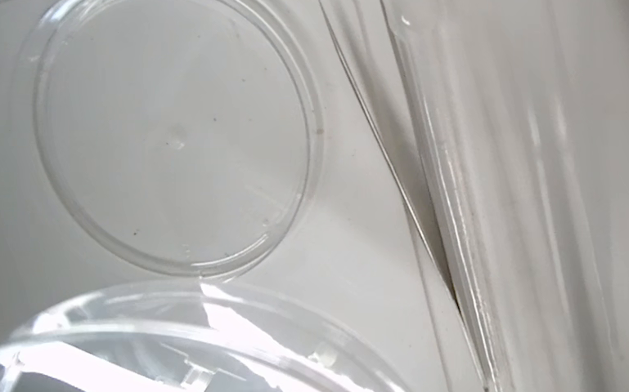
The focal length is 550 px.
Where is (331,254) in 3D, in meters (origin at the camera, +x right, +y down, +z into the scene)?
(0.007, 0.019, 0.195)

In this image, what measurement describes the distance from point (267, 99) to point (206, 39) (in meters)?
0.025

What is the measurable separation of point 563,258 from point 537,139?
4.0cm

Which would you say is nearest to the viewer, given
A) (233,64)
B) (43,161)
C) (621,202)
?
(621,202)

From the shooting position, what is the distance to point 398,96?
0.586 ft

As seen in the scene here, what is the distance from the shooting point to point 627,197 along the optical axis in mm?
164

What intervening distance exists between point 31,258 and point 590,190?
0.195 meters

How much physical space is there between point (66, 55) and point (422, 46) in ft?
0.375

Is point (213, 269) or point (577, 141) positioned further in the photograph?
point (213, 269)

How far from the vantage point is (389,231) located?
0.188 meters

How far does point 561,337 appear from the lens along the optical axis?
7.05 inches

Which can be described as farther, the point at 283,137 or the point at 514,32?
the point at 283,137

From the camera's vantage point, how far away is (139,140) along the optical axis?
0.672 ft

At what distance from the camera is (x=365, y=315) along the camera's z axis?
196 mm

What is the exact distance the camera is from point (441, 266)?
0.610 ft

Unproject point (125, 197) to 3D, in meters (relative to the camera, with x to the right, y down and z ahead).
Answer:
(-0.060, 0.001, 0.210)

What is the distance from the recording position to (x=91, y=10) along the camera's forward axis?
20.0 centimetres
